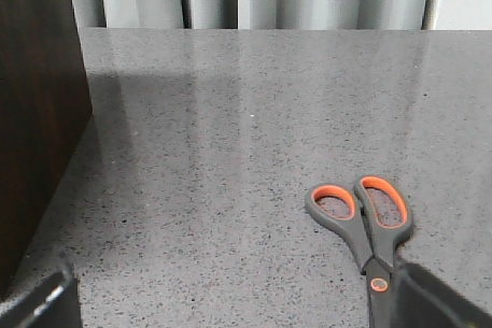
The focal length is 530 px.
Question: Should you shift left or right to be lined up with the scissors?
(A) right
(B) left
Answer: A

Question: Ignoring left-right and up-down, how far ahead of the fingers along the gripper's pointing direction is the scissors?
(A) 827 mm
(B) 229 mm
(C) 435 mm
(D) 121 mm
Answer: B

